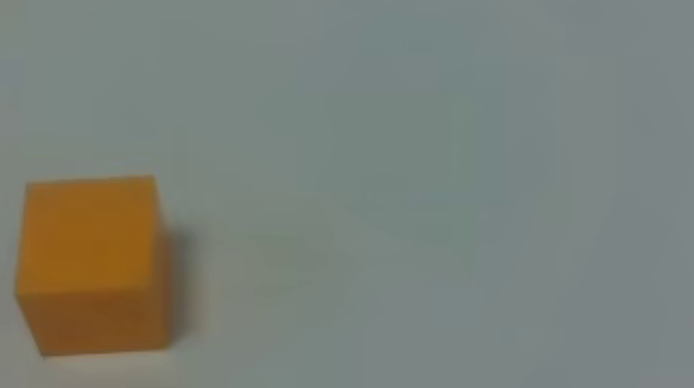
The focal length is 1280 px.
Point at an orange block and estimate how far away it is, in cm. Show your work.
Pixel: (97, 263)
Edge pixels: (88, 180), (98, 352)
Size in the image = sqrt((98 - 88)^2 + (352 - 180)^2) = 172 px
Physical size: about 5.3 cm
Depth = focal length * physical size / size in the image = 1280 * 5.3 / 172 = 39.4 cm
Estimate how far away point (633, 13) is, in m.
0.481
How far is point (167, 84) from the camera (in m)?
0.470
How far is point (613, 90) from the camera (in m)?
0.458
